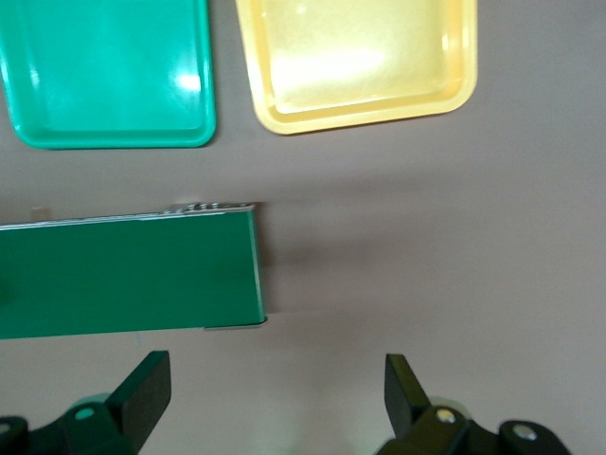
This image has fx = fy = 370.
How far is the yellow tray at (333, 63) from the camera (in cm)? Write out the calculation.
Actual size ≈ 27.1 cm
Opposite edges: (247, 67), (476, 67)
Size in pixels = 476 − 247 = 229 px
Distance = focal length × actual size / size in pixels = 370 × 27.1 / 229 = 43.8 cm
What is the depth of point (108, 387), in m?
0.590
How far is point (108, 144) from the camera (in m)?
0.462
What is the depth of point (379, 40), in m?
0.443
